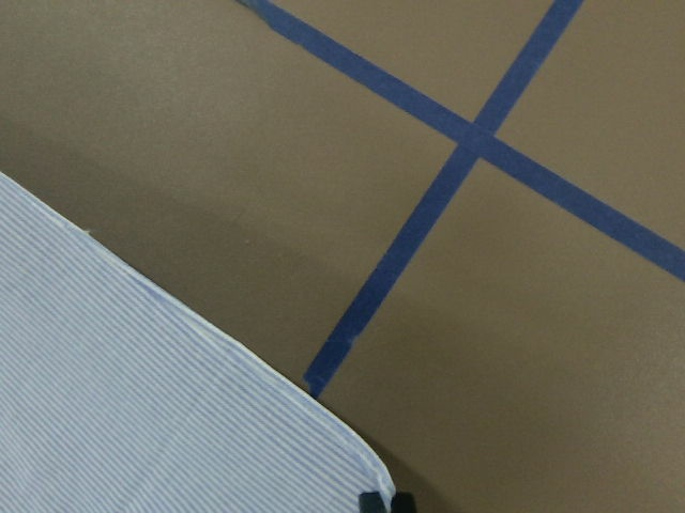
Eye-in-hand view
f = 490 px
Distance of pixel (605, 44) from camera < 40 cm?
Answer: yes
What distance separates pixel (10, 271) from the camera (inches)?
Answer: 8.2 in
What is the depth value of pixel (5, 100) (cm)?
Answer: 22.9 cm
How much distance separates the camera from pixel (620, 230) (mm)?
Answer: 191 mm
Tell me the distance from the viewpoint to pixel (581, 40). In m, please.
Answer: 0.200 m
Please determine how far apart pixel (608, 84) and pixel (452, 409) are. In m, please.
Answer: 0.143 m
